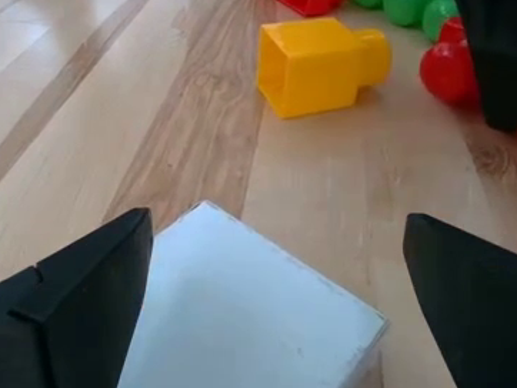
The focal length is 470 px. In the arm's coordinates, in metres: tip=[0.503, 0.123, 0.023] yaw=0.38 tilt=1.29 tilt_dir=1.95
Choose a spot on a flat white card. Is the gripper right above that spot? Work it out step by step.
Flat white card: at (236, 305)
Where the gripper would land: (278, 272)
Gap right in the picture: about -0.010 m
Gap up in the picture: about -0.010 m
Picture right, in the arm's axes = (cos(yaw), sin(yaw)) = (cos(0.38), sin(0.38)) = (0.929, 0.371)
Picture up, in the arm's axes = (-sin(yaw), cos(yaw)) = (-0.371, 0.929)
Move = gap right * picture right + gap up * picture up = -0.010 * (0.929, 0.371) + (-0.010) * (-0.371, 0.929) = (-0.006, -0.013) m
Target = tip + move = (0.503, 0.123) + (-0.006, -0.013) = (0.497, 0.110) m
Distance to move = sqrt((-0.006)^2 + (-0.013)^2) = 0.014 m
Lined up (within 0.02 m)? 0.014 < 0.02, so yes
